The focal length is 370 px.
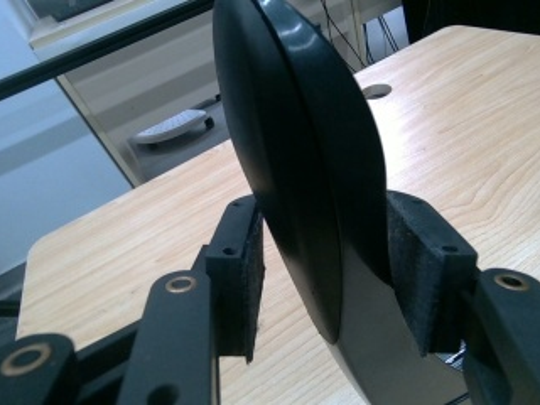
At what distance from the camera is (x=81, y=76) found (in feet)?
4.222

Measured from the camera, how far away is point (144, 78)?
54.81 inches

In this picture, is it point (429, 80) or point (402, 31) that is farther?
point (402, 31)

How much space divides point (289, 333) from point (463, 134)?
0.306 m

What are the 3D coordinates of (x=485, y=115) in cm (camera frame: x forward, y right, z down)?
(43.2, 26.3, -10.6)

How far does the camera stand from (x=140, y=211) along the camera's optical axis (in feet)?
1.659

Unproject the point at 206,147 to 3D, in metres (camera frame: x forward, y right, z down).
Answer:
(1.854, -0.314, -0.275)

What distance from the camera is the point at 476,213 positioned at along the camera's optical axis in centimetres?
32.9

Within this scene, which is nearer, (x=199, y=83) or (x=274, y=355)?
(x=274, y=355)

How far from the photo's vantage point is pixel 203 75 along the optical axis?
1.506 m

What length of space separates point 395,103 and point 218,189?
0.278 metres

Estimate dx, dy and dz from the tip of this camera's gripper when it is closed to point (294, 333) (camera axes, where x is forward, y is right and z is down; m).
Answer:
(0.186, 0.005, 0.100)

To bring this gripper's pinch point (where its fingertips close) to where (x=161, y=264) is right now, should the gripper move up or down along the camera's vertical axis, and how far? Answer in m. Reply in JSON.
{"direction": "down", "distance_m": 0.061}

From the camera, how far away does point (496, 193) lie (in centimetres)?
33.9

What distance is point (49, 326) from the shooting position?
1.295ft

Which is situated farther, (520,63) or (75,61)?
(75,61)

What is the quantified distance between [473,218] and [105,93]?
1351mm

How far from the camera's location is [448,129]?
43.4 cm

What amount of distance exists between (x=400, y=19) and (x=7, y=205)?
71.48 inches

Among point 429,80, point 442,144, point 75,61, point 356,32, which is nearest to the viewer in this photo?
point 442,144

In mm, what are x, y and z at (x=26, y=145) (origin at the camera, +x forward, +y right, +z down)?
(1269, -821, -191)

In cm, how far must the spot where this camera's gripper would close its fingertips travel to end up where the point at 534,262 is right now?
25.6

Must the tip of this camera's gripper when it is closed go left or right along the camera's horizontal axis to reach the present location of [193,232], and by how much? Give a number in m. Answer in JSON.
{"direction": "left", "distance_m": 0.105}

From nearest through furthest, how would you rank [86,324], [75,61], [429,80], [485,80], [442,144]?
[86,324] < [442,144] < [485,80] < [429,80] < [75,61]

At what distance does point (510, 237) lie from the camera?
0.299m

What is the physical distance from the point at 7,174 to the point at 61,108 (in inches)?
11.61

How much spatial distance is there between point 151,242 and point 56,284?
0.120m
